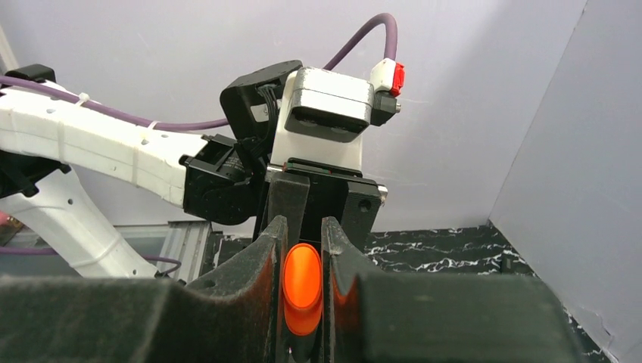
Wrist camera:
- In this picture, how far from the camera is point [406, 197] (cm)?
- 83.9 centimetres
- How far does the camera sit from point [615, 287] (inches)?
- 22.6 inches
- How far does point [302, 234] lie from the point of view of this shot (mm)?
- 205 millimetres
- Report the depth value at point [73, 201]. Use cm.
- 37.5 centimetres
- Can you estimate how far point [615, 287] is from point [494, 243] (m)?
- 0.229 metres
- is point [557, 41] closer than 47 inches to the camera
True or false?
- true
